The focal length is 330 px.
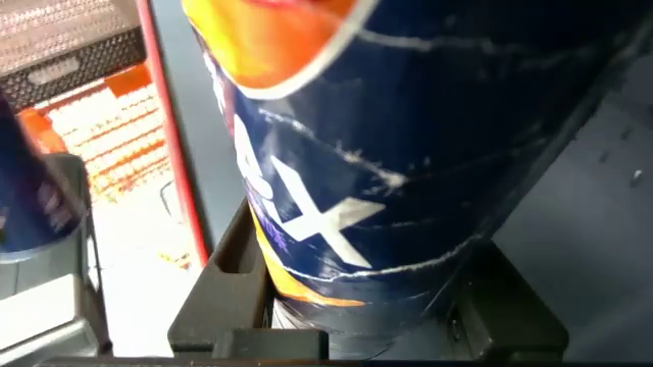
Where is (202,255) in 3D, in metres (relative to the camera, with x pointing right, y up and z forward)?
(-0.093, -0.057, 0.247)

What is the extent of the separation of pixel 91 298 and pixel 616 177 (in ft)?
1.632

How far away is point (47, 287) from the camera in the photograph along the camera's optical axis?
1.162 ft

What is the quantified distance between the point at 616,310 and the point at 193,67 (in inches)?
16.87

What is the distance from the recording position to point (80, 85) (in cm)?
58.3

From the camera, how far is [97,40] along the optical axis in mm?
551

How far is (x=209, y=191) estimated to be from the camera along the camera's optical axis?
28.5 centimetres

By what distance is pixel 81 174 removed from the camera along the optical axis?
44.6 centimetres

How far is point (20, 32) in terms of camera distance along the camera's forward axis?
0.730m

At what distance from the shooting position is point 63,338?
0.331 meters

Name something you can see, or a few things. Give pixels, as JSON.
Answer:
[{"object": "can", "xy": [409, 153]}]

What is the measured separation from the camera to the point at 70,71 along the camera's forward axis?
559 mm

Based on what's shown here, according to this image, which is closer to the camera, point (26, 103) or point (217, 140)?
point (217, 140)

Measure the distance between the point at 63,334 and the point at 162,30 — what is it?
0.365 m

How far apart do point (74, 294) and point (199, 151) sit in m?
0.212

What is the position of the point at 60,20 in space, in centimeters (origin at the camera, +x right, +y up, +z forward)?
(-58.9, 34.2, 73.8)

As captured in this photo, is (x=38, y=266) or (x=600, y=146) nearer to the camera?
(x=600, y=146)

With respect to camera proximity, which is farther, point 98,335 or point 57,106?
point 57,106
